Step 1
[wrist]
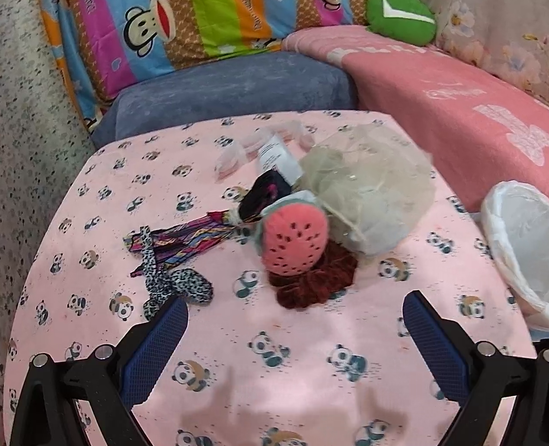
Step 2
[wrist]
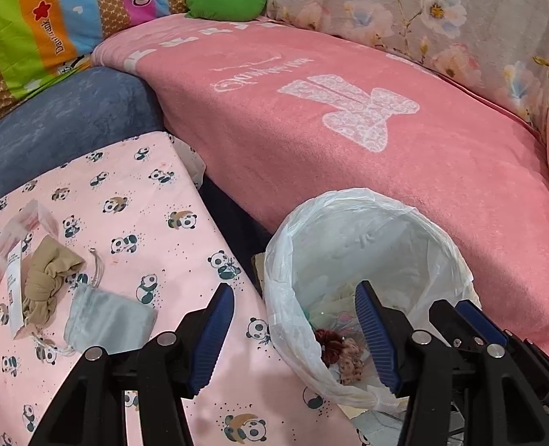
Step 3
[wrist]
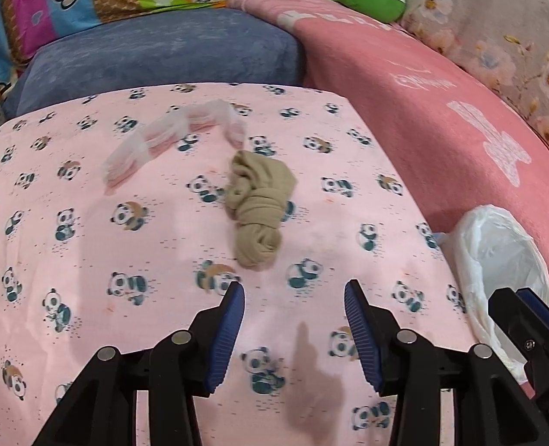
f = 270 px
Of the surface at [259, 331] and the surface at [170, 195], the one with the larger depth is the surface at [170, 195].
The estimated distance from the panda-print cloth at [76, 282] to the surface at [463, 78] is 41.1 inches.
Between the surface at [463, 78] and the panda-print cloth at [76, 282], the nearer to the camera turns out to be the panda-print cloth at [76, 282].
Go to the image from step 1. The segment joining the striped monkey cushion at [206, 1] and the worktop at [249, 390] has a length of 40.5 inches.
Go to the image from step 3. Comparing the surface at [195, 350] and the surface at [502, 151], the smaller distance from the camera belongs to the surface at [195, 350].
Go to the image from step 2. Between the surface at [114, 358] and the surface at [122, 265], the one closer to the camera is the surface at [114, 358].
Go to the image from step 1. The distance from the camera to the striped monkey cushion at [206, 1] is 25.7 inches.
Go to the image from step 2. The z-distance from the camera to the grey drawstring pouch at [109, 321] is 8.2 inches.
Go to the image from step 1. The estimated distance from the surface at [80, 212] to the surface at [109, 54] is 25.2 inches.
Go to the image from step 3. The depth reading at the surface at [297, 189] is 10.6 inches.
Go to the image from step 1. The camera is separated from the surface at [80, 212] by 14.3 inches.
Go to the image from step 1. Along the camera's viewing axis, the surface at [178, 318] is 4.1 inches out.
